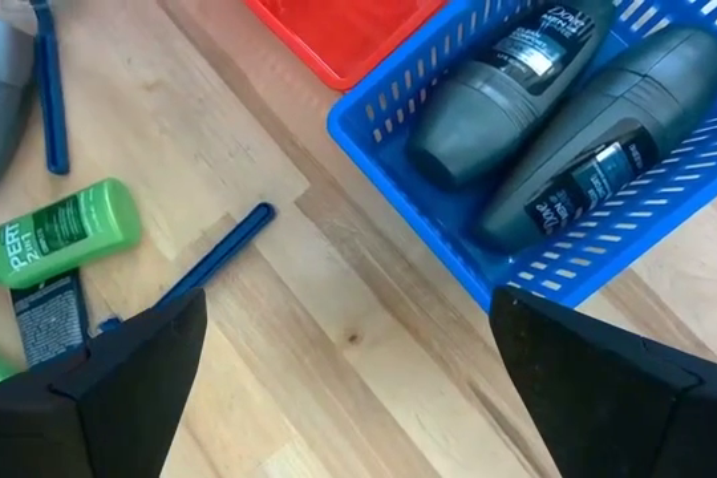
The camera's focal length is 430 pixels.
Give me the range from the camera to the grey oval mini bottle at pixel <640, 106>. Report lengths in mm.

Looks like 161mm.

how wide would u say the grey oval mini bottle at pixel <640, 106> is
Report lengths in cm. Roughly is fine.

Close to 4cm.

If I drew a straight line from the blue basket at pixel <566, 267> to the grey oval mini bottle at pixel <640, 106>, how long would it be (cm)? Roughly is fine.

I get 7cm.

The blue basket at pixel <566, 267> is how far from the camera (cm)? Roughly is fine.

Close to 17cm.

